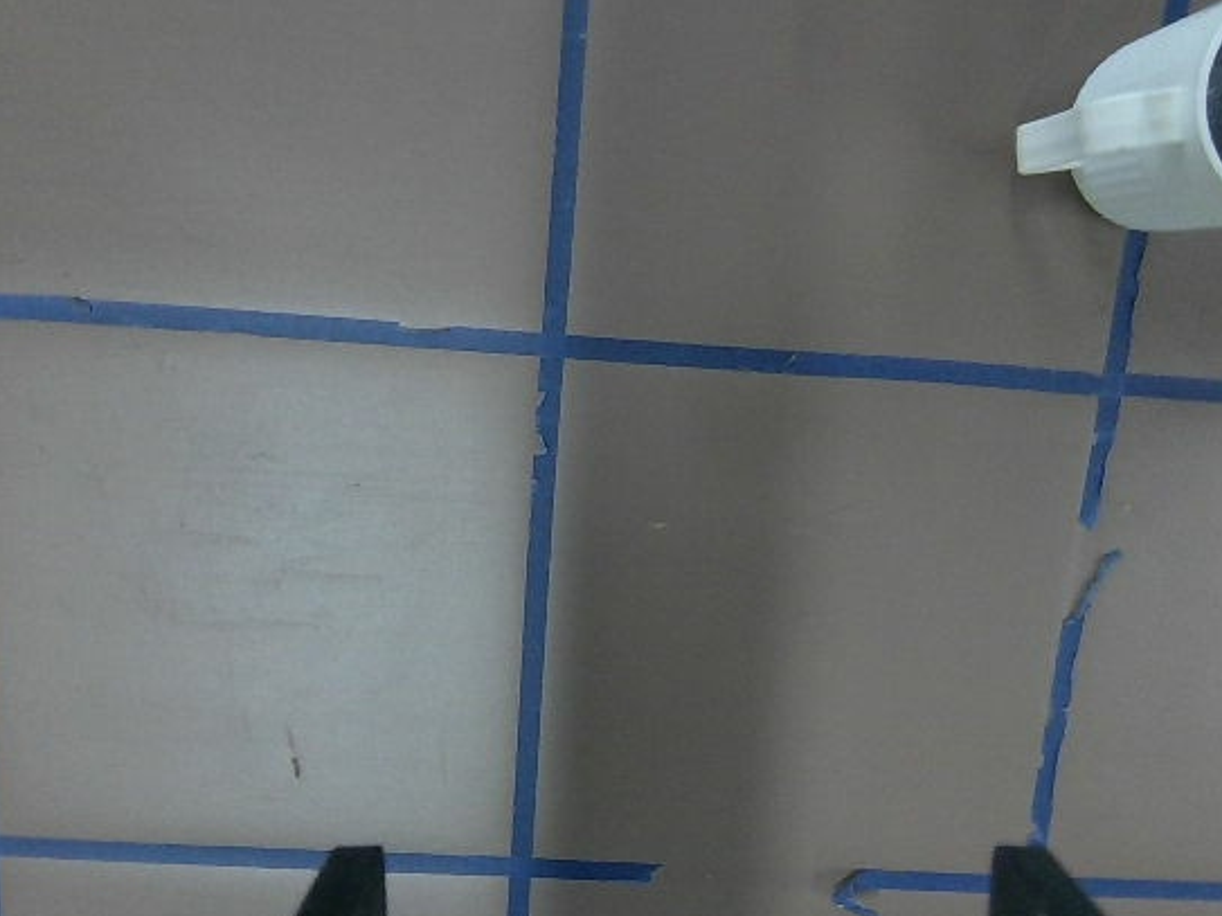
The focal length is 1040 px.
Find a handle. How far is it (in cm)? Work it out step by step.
Location: (1146, 118)
Endpoints: (1095, 100), (1108, 152)
Apparent size = √((1108 - 1095)² + (152 - 100)²) = 54 px
True size ≈ 1.8 cm
Depth = focal length · true size / apparent size = 1040 · 1.8 / 54 = 34.7 cm
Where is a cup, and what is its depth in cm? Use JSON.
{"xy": [1187, 133], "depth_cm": 34.1}
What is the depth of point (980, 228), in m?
0.434
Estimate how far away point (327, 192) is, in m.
0.421
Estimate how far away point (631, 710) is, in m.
0.470
